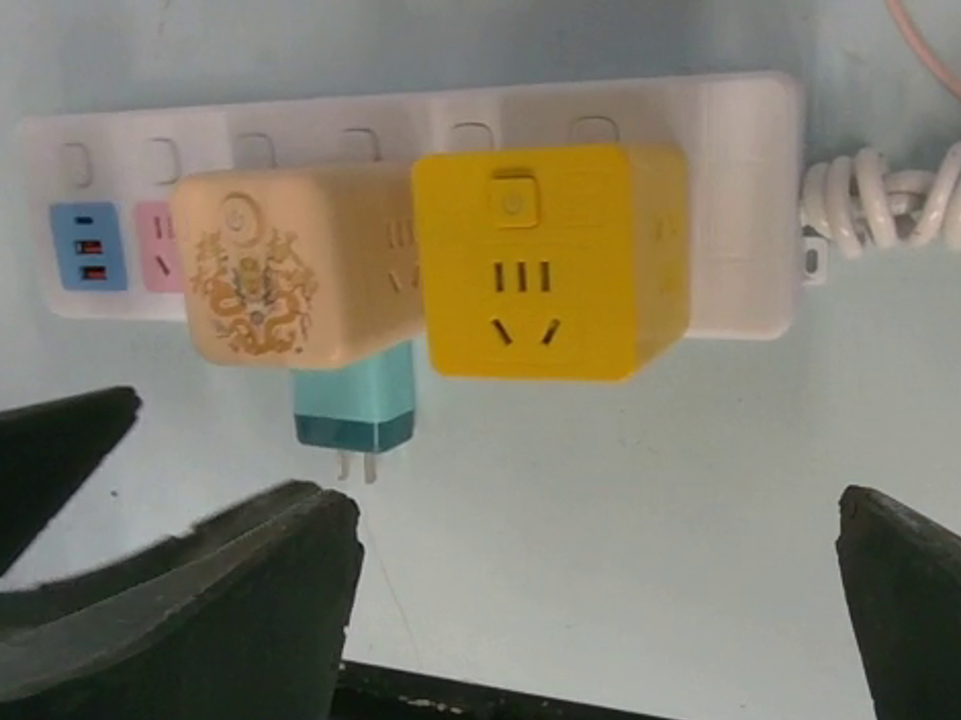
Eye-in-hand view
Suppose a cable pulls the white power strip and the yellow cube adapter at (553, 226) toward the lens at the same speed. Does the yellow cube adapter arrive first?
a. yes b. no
a.
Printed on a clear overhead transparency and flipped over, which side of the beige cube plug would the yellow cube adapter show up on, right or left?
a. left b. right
a.
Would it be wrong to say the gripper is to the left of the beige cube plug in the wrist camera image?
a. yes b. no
a.
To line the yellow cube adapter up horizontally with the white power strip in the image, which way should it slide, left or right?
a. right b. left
b.
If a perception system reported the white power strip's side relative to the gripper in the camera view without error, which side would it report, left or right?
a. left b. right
a.
